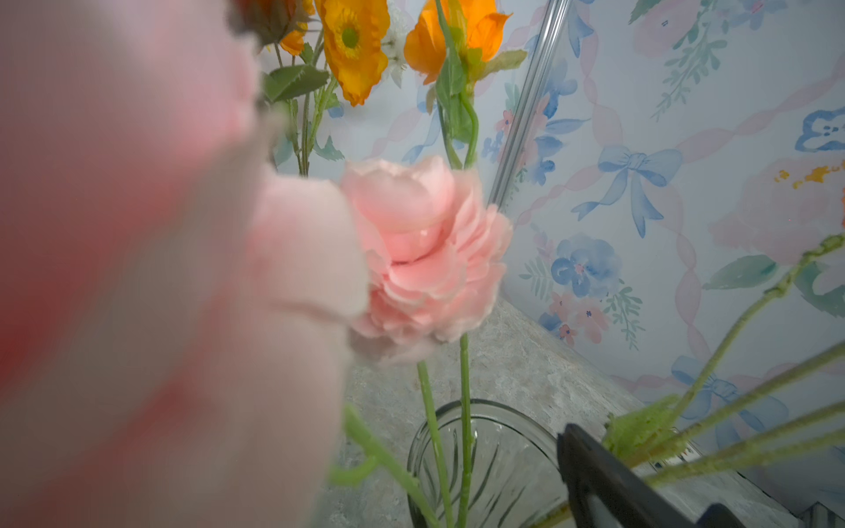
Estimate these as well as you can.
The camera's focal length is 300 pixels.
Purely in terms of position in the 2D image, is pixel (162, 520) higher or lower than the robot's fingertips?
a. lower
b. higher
a.
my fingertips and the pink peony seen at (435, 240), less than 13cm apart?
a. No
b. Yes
b.
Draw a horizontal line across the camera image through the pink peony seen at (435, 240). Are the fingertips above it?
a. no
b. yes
a.
